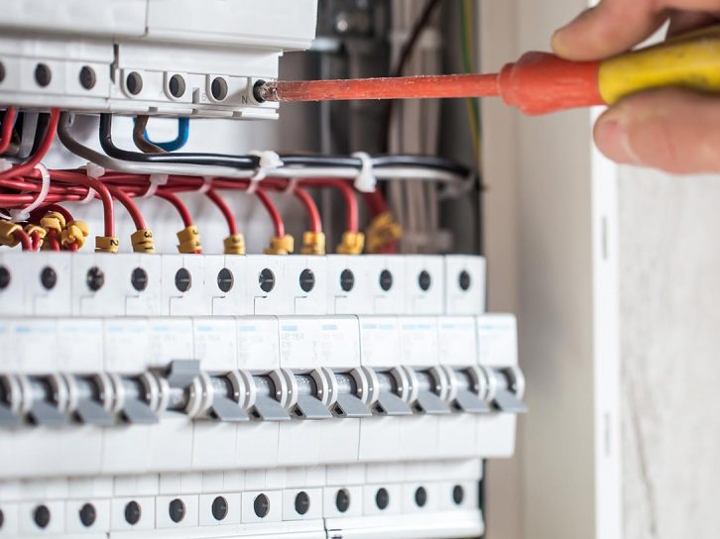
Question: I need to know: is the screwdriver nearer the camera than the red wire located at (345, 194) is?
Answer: Yes

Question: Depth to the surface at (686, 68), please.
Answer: 609mm

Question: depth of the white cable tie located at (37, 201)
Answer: 873mm

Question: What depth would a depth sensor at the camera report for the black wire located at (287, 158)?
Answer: 943mm

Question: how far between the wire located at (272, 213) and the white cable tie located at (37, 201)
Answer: 127mm

